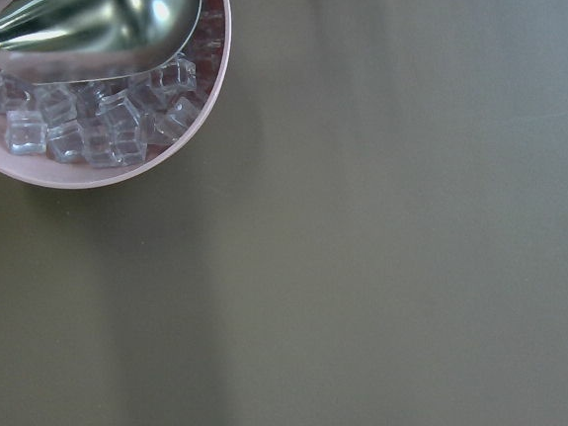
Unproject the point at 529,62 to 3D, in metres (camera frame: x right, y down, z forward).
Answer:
(0.201, -0.123, 0.366)

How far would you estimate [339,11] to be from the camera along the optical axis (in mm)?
368

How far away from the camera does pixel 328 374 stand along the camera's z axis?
384 millimetres

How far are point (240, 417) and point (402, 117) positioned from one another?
0.284m

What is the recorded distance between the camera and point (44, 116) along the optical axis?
1.045ft

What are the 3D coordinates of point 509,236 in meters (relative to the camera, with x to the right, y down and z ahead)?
(0.186, 0.020, 0.374)

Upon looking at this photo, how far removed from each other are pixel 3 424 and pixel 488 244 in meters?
0.434

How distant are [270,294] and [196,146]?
0.447 feet

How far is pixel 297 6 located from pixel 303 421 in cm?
34.3

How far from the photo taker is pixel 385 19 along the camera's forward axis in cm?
36.8

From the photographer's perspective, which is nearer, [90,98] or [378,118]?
[90,98]

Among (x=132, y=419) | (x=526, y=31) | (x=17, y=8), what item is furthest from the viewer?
(x=132, y=419)

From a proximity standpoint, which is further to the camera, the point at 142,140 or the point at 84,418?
the point at 84,418

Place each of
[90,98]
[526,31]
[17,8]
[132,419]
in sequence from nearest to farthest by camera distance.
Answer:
1. [17,8]
2. [90,98]
3. [526,31]
4. [132,419]

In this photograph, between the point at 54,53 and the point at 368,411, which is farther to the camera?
the point at 368,411

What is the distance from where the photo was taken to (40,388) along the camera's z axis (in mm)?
390

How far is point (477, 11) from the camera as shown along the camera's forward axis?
365 mm

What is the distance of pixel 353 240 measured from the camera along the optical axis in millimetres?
378

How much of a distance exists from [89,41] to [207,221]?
161mm

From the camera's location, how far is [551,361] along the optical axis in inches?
14.90

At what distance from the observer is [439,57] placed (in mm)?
368

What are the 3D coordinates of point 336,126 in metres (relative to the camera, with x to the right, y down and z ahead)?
(0.043, -0.071, 0.373)

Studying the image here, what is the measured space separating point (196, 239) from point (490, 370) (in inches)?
10.54
